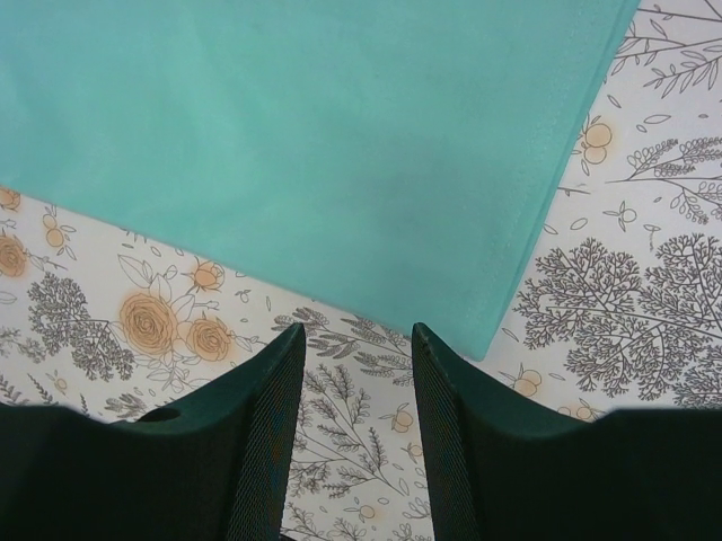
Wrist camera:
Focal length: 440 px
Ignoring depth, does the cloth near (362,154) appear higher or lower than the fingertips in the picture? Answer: higher
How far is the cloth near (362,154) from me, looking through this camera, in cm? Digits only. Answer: 21.0
